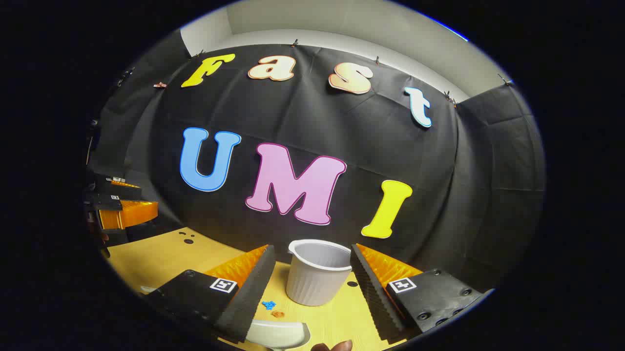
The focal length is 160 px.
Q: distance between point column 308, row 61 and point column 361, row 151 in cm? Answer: about 61.6 centimeters
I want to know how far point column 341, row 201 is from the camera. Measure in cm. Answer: about 64.1 centimeters
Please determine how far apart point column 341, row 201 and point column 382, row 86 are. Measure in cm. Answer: about 69.8 centimeters
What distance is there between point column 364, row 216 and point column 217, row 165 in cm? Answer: about 71.5 centimeters
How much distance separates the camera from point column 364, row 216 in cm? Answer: about 65.0 centimeters
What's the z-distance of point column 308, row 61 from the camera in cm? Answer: about 59.9 centimeters
